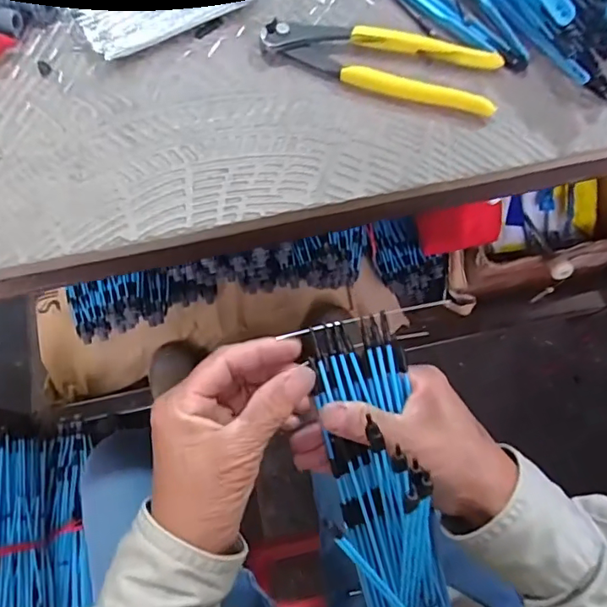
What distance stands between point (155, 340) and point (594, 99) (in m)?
0.723

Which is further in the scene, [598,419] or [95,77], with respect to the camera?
[598,419]

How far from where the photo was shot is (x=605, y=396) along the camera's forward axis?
1.008 m

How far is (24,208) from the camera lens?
32.2 centimetres

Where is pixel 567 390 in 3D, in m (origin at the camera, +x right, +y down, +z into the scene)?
(0.532, 0.176, 1.032)

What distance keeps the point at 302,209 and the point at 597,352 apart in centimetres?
90.5

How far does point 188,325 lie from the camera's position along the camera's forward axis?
88.4cm

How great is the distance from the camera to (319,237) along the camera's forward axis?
74.5 cm

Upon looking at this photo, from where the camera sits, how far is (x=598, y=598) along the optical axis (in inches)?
10.77

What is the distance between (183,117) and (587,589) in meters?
0.371

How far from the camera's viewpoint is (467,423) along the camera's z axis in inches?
11.45

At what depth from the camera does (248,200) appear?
32.8 centimetres

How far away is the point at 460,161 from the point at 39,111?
0.285 meters

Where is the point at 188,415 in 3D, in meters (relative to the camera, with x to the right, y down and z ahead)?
(-0.058, 0.057, 0.261)

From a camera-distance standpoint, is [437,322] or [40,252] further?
[437,322]

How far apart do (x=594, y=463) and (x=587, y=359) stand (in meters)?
0.207

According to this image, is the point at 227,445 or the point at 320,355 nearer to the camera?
the point at 227,445

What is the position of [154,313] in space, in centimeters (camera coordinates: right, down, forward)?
(-22.5, 1.5, 77.1)

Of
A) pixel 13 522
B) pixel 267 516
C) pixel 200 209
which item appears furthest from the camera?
pixel 267 516

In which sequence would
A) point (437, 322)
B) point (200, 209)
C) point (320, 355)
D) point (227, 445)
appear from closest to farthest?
point (227, 445)
point (320, 355)
point (200, 209)
point (437, 322)

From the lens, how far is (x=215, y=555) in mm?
250

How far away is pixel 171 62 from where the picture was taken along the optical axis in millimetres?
361

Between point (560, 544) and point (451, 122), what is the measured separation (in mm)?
267
